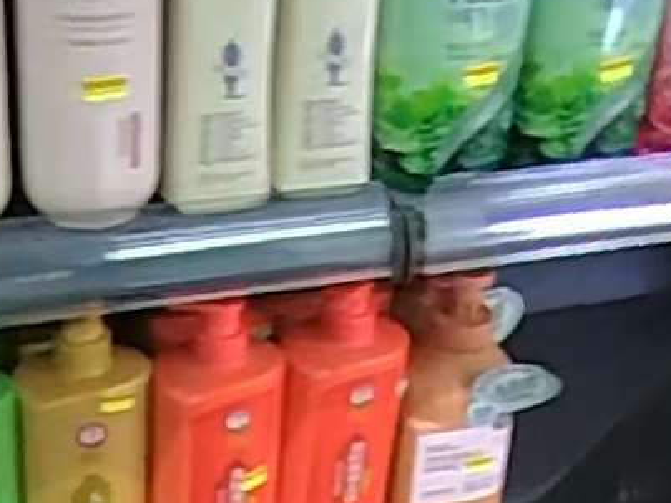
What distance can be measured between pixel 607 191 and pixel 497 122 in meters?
0.095

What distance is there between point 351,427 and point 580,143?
9.44 inches

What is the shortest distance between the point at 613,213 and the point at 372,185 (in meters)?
0.173

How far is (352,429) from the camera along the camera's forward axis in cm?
83.0

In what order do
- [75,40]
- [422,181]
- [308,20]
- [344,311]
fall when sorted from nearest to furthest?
[75,40], [308,20], [422,181], [344,311]

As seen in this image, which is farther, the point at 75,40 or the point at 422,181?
the point at 422,181

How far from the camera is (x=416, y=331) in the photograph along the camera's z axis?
88.3 cm

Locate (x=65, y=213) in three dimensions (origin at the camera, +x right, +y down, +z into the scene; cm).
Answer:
(-14.4, -2.0, 63.7)

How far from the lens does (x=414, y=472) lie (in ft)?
2.873

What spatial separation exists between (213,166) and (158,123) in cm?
4.4

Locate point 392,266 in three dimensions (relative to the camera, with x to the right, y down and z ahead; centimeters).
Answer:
(3.4, 0.9, 73.9)

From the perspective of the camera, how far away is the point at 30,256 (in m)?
0.643

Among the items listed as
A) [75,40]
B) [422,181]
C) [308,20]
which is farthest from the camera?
[422,181]

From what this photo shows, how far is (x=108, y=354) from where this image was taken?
75.3cm

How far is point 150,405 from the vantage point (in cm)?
76.3

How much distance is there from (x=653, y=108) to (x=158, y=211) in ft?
1.067

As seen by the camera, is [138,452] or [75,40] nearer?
[75,40]

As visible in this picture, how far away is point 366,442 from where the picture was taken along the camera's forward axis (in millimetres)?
843

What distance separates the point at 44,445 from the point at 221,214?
7.67 inches

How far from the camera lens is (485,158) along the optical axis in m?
0.745

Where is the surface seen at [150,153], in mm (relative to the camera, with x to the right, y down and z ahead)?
(-99, -52, 643)

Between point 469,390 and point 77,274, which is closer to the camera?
point 77,274

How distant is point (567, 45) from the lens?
0.736m
